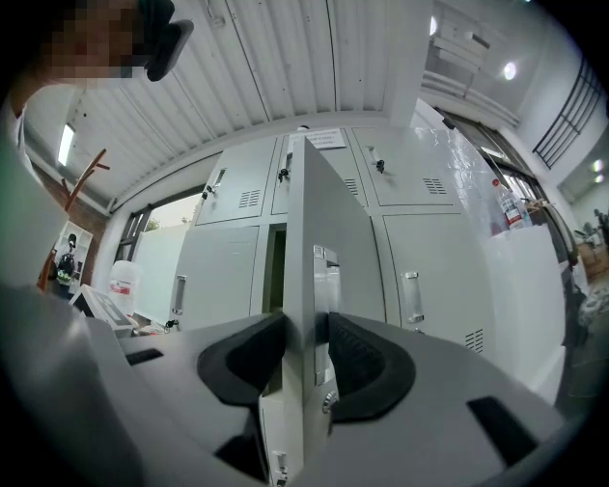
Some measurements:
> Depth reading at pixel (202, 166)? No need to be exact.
149 centimeters
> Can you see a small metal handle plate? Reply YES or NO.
YES
